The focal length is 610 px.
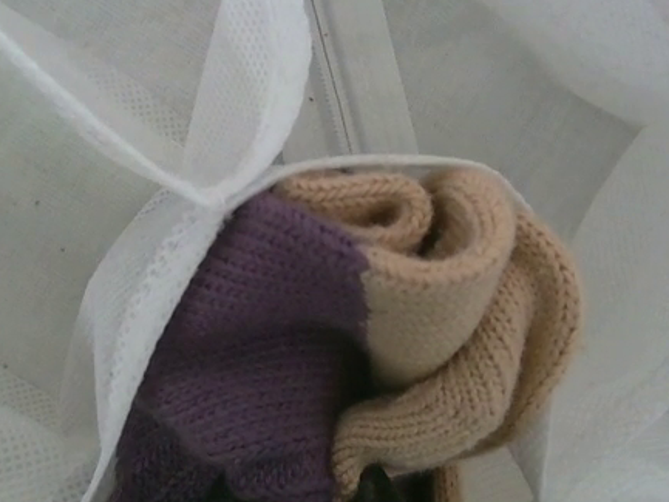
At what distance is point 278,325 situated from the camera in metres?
0.08

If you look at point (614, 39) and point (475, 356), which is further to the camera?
point (614, 39)

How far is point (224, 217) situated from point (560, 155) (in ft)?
0.27

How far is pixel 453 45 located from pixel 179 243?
76 millimetres

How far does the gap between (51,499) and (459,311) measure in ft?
0.25

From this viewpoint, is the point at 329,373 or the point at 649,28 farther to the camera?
the point at 649,28

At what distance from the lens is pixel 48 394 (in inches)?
4.82

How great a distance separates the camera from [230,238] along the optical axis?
0.08m

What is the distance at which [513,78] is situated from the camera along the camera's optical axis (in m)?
0.13

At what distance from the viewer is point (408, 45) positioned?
12.6 centimetres

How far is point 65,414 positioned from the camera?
12.0 centimetres

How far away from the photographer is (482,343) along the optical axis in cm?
8.7

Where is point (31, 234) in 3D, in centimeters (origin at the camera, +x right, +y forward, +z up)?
(-6.2, 12.0, 0.4)

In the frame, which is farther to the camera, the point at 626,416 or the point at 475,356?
the point at 626,416

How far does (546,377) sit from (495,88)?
64 mm

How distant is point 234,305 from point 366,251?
20 millimetres

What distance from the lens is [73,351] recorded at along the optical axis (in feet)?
0.40

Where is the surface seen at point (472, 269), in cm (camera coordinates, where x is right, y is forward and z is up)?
(1.8, 8.1, -0.2)

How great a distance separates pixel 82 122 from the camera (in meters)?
0.11

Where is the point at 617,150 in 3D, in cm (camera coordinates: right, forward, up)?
(6.1, 13.6, 2.2)

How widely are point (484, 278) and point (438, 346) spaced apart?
0.01 metres
